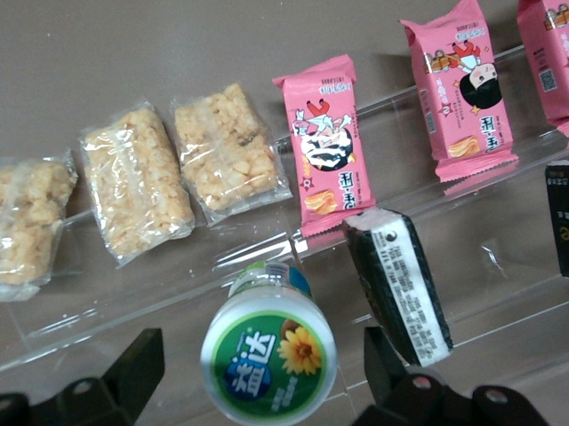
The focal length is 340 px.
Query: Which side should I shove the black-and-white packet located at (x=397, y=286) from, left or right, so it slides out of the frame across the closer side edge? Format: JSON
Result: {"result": "left"}
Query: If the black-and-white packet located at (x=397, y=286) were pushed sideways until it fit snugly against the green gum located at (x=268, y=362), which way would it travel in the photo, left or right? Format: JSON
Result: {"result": "left"}
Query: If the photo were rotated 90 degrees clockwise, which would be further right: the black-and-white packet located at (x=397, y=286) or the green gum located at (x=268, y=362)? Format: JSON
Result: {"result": "the black-and-white packet"}
